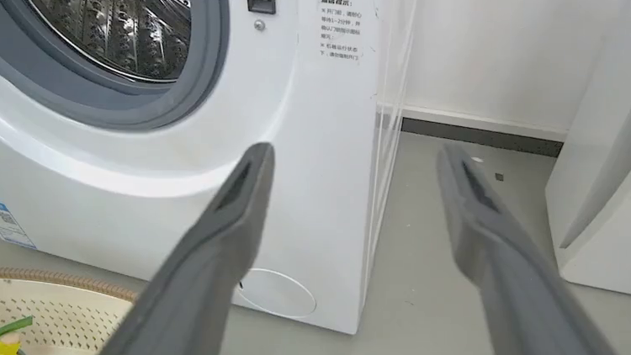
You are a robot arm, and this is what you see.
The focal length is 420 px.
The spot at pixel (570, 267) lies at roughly 24.7 in from the camera.
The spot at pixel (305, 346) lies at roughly 24.4 in from the camera.
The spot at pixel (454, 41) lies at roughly 30.8 in from the camera.
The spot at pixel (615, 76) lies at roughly 20.3 in from the camera.
